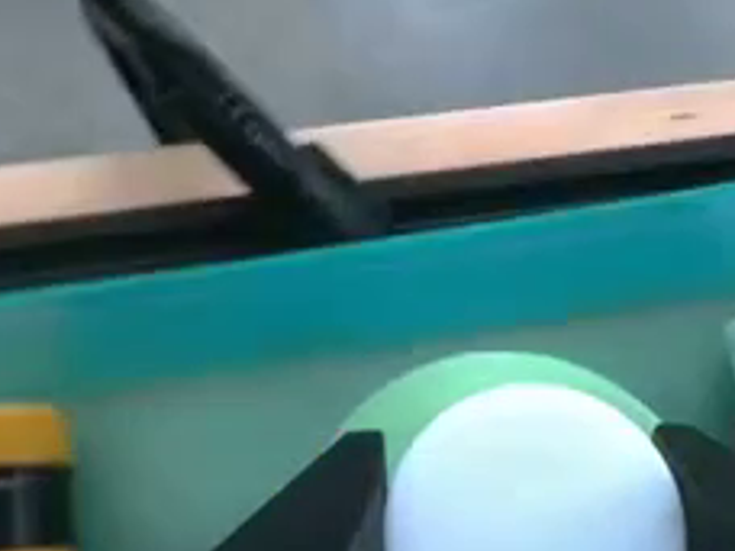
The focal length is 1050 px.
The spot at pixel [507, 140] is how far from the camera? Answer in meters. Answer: About 0.281 meters from the camera.
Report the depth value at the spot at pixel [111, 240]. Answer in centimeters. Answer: Approximately 26.6 centimeters.
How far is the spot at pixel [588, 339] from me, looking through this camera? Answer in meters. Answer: Its depth is about 0.264 meters.
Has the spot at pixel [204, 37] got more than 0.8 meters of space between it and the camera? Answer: Yes
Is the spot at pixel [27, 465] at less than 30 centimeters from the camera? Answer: Yes
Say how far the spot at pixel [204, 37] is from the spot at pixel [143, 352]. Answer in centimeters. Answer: Around 105.4 centimeters, point to point.
